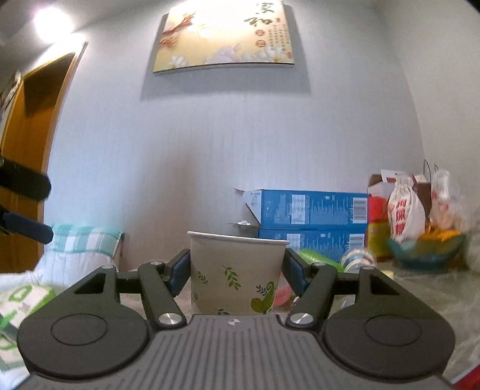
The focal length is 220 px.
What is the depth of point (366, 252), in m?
0.356
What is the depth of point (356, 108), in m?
0.871
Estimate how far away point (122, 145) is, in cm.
92.2
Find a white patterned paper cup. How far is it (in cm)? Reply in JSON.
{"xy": [234, 272], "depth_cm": 11.9}
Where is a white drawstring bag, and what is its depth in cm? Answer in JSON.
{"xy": [405, 207], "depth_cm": 44.4}
